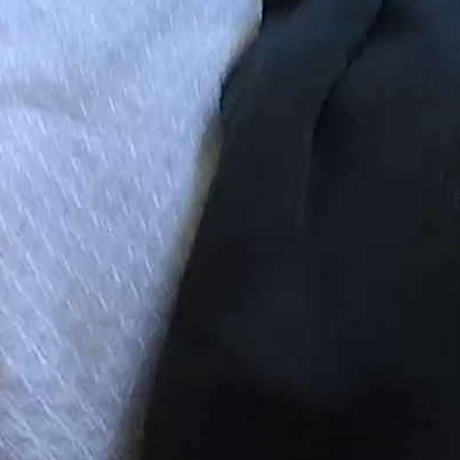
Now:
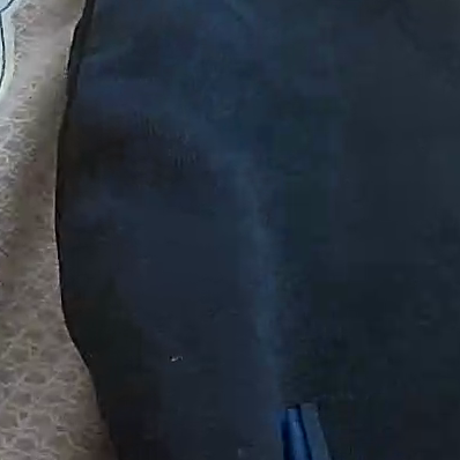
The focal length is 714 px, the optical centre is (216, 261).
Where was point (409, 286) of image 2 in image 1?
out of view
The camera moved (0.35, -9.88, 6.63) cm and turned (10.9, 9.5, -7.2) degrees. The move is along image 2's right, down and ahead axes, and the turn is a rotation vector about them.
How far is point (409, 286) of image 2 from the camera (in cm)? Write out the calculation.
Same point in image 1: out of view, so can't triangulate
Depth by eye ~ 13.9 cm
